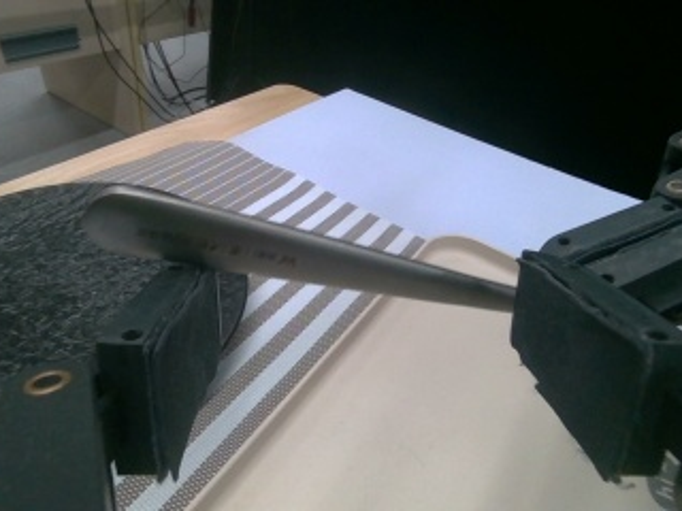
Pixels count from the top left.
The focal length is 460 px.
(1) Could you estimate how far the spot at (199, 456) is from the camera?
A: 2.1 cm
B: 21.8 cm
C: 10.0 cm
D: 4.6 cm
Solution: B
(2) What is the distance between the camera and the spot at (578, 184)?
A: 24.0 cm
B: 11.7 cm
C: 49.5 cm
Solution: C
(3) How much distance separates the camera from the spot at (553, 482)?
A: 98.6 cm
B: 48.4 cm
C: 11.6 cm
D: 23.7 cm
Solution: D
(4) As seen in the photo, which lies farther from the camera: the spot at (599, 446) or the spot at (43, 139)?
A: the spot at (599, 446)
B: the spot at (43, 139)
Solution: B
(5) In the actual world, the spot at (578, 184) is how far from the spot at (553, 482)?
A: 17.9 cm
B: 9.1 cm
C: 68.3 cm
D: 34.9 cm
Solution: D
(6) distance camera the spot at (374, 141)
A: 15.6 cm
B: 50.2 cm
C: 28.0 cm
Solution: B
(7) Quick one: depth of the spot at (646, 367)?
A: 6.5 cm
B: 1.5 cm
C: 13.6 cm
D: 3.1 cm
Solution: A
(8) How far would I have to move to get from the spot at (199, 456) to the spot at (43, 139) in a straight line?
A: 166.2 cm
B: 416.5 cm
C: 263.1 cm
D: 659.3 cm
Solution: A
